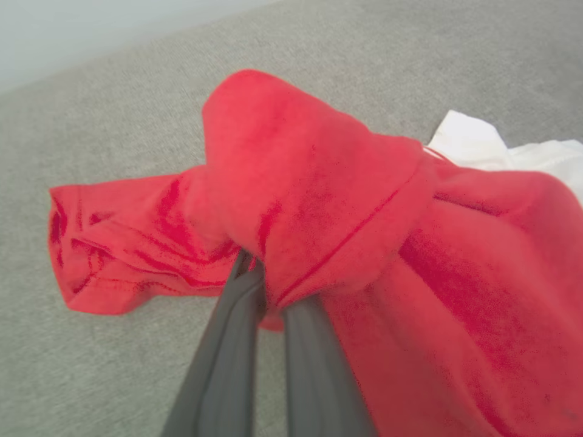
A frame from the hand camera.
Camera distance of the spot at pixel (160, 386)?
Looks like 0.140 meters.

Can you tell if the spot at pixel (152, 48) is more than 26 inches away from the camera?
nope

